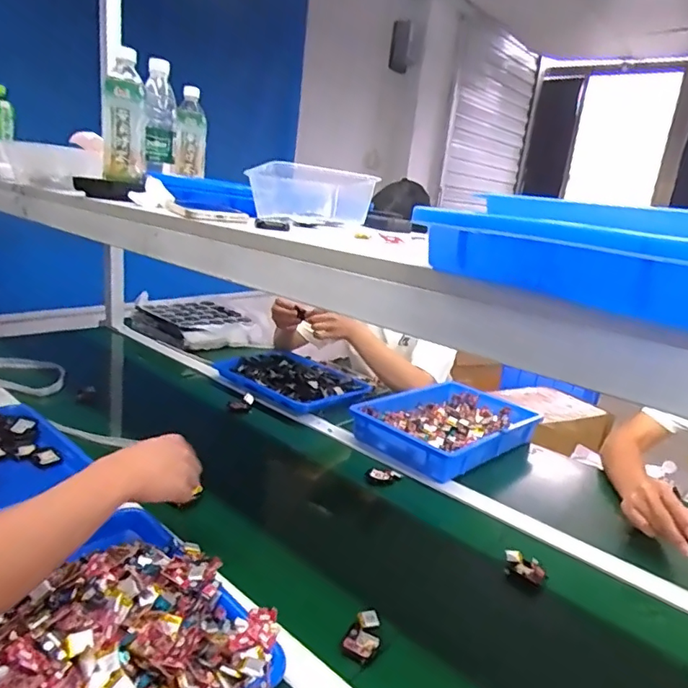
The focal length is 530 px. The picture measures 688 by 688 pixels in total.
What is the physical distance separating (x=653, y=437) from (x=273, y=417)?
746 mm

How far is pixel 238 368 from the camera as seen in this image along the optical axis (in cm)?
124.6

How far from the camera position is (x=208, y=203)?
2.401 ft

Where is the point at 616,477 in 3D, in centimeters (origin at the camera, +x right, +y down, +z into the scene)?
(49.5, 24.1, 96.3)

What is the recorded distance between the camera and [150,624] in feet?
1.59

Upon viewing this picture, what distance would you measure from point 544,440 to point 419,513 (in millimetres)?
1680

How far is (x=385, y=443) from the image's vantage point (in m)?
0.97

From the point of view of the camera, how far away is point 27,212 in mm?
975

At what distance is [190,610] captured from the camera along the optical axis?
508mm

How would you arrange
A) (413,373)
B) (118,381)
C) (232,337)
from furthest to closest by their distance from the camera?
(118,381) → (232,337) → (413,373)

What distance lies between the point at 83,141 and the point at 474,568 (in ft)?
3.57

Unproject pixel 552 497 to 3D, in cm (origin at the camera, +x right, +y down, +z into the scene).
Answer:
(37.1, 27.4, 94.3)

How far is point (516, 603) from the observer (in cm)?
70.4

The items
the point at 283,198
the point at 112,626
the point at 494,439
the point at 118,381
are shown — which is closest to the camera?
the point at 112,626

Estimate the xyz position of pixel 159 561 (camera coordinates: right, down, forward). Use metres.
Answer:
(-0.194, 0.228, 0.557)

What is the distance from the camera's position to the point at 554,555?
2.415 ft

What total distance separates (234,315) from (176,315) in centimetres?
16.5

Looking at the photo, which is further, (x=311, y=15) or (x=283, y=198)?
(x=311, y=15)

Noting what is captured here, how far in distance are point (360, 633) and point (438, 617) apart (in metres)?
0.20

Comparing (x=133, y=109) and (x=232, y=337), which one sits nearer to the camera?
(x=133, y=109)

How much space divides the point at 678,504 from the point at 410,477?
387 millimetres

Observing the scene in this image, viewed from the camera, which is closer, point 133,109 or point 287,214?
point 287,214

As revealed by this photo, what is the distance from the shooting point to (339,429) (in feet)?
3.44
